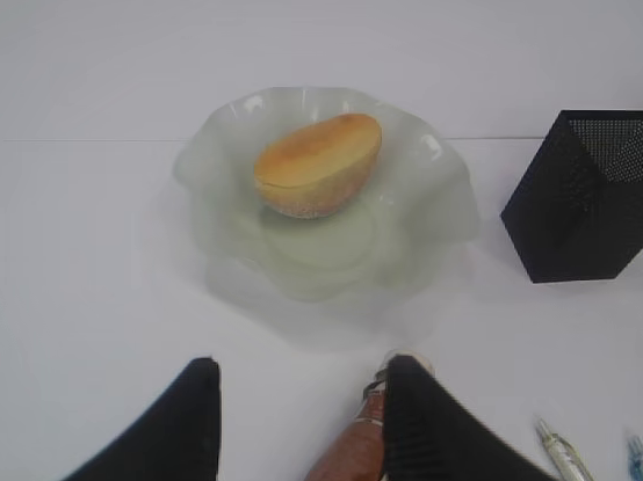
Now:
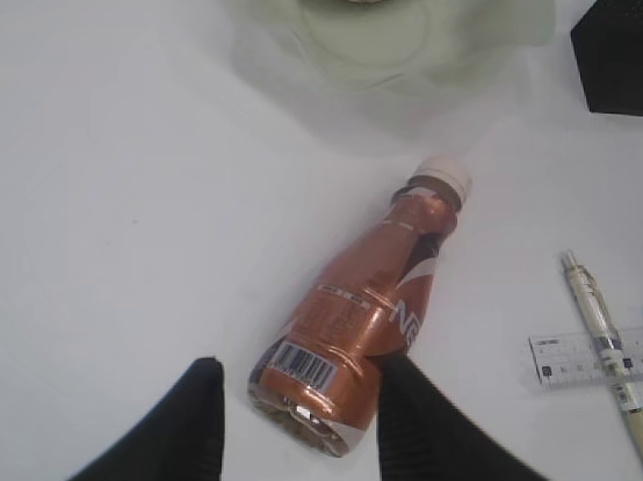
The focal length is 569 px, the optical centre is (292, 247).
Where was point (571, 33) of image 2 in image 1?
[501, 216]
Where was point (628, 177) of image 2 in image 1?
[580, 339]
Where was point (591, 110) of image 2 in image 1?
[533, 282]
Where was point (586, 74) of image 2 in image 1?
[520, 251]
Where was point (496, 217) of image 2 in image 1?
[466, 395]
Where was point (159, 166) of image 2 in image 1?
[146, 391]
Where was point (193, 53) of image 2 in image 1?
[171, 282]
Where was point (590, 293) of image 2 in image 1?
[570, 462]
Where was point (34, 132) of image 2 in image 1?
[29, 376]
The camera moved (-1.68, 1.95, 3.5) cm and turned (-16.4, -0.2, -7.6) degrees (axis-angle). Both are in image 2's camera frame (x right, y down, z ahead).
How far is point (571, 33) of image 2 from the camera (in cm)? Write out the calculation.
In image 1: (501, 216)
Lens distortion: small
With the camera's turn undone = (501, 216) rotated by (16.4, 0.2, 7.6) degrees = (528, 76)
Parallax in x = 528 - 571 = -43 px
Pixels from centre = 528 - 292 = 236 px
Depth = (focal length · move right - pixels from centre · move ahead) / parallax = (569 · (-1.68) - 236 · 3.5) / (-43) = (-955.92 - 826) / (-43) = -1781.92 / (-43) = 41.4 cm
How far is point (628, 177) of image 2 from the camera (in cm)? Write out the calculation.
In image 1: (580, 339)
Lens distortion: small
With the camera's turn undone = (580, 339) rotated by (16.4, 0.2, 7.6) degrees = (575, 213)
Parallax in x = 575 - 628 = -53 px
Pixels from centre = 575 - 292 = 283 px
Depth = (focal length · move right - pixels from centre · move ahead) / parallax = (569 · (-1.68) - 283 · 3.5) / (-53) = (-955.92 - 990.5) / (-53) = -1946.42 / (-53) = 36.7 cm
